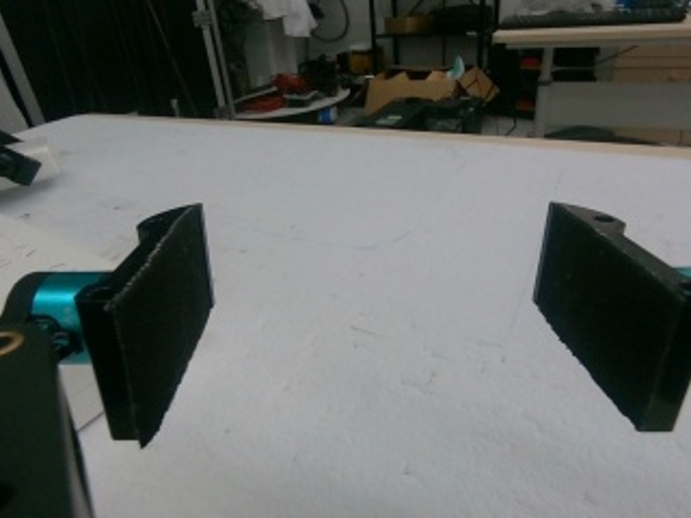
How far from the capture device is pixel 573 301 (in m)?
0.100

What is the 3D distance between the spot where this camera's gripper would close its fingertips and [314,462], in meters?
0.078

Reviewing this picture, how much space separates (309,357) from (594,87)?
1.762 m

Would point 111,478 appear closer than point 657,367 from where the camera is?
No

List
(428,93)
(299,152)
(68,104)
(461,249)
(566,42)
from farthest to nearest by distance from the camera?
(428,93), (68,104), (566,42), (299,152), (461,249)

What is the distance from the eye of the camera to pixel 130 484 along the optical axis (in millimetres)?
155

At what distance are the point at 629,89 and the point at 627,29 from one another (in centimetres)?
51.1

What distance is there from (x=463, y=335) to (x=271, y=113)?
287.5 cm

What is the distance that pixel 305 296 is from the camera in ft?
0.784

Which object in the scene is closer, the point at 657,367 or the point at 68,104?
the point at 657,367

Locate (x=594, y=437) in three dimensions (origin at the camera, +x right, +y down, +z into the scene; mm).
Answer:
(83, 59, 157)

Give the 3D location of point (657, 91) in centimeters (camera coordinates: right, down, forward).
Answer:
(101.4, -54.5, 153.3)

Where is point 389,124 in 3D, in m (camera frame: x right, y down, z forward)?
(0.152, -0.468, 1.627)

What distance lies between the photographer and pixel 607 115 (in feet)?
5.345

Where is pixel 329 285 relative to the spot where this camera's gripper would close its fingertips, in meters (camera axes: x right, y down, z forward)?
(-0.015, 0.008, 0.133)

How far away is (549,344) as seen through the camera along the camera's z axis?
0.196 metres

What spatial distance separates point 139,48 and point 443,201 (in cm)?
203.0

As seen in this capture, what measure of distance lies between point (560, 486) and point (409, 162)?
0.930ft

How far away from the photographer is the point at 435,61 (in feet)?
9.995

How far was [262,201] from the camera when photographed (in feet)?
1.137

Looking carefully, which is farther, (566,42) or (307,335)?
(566,42)

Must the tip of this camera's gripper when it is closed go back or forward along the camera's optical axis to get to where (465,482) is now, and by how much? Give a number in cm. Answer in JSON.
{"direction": "forward", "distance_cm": 3.4}

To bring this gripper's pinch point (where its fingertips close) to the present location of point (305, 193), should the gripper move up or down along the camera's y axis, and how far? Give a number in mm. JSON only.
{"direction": "up", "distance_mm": 56}

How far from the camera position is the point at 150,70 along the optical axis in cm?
194.9

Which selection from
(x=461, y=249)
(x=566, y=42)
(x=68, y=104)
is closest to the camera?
(x=461, y=249)

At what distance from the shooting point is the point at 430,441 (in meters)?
0.161

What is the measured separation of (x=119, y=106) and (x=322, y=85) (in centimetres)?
153.2
